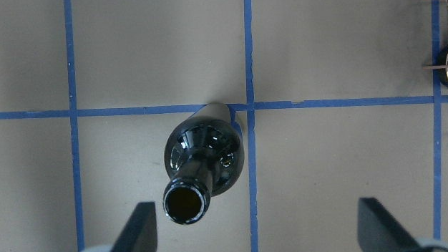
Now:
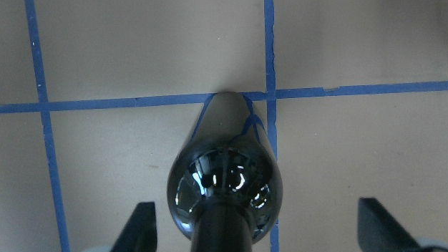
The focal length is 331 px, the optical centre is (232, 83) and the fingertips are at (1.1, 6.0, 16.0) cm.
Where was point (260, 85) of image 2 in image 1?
[242, 98]
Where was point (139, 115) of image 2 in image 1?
[147, 121]
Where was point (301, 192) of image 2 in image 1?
[275, 188]
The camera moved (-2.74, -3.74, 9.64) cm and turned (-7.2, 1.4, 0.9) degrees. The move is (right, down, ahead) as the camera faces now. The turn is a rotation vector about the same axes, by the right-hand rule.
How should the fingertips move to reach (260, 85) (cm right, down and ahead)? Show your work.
Same point in image 1: (242, 98)
Lens distortion: small
Corrected for the turn = (242, 98) rotated by (7.2, -1.4, -0.9) degrees = (234, 56)
Disparity in y = 56 - 85 = -29 px
Pixels from centre = 56 - 83 = -27 px
Depth = (focal length · move down - pixels from centre · move ahead) / disparity = (331 · (-3.74) - (-27) · 9.64) / (-29) = (-1237.94 - (-260.28)) / (-29) = -977.66 / (-29) = 33.7 cm
Right of the camera = (x - centre x) · depth / focal length = (260 - 232) · 33.7 / 331 = 2.9 cm
Down from the camera = (y - centre y) · depth / focal length = (85 - 83) · 33.7 / 331 = 0.2 cm
From the fingertips = (right, down, depth) - fingertips = (2.9, 0.2, 33.7) - (1.1, 6.0, 16.0) = (1.8, -5.8, 17.7) cm
Is that point where the fingertips would close? no
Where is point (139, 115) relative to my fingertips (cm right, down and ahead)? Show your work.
Same point in image 1: (147, 121)
Lens distortion: small
Corrected for the turn = (147, 121) rotated by (7.2, -1.4, -0.9) degrees = (139, 81)
Disparity in y = 81 - 115 = -34 px
Pixels from centre = 81 - 83 = -2 px
Depth = (focal length · move down - pixels from centre · move ahead) / disparity = (331 · (-3.74) - (-2) · 9.64) / (-34) = (-1237.94 - (-19.28)) / (-34) = -1218.66 / (-34) = 35.8 cm
Right of the camera = (x - centre x) · depth / focal length = (139 - 232) · 35.8 / 331 = -10.1 cm
Down from the camera = (y - centre y) · depth / focal length = (115 - 83) · 35.8 / 331 = 3.5 cm
From the fingertips = (right, down, depth) - fingertips = (-10.1, 3.5, 35.8) - (1.1, 6.0, 16.0) = (-11.2, -2.5, 19.8) cm
Is that point where the fingertips would close? no
